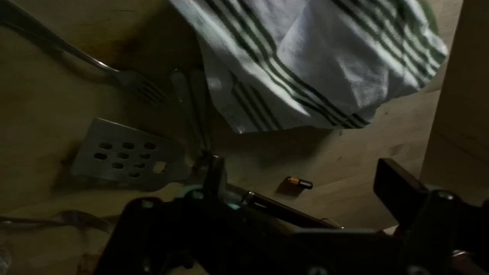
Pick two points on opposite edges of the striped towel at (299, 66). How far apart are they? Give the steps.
True span ~ 29.2 cm
Edge pixels: (204, 66), (439, 66)
Span in pixels = 439 - 204 = 235 px
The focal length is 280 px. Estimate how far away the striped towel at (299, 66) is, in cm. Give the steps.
Depth = focal length * true span / span in pixels = 280 * 29.2 / 235 = 34.8 cm
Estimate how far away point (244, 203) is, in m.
0.461
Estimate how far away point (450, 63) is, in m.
0.847
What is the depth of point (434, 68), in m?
0.353
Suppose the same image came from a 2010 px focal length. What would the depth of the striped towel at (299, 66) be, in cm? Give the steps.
Depth = focal length * true span / span in pixels = 2010 * 29.2 / 235 = 249.8 cm
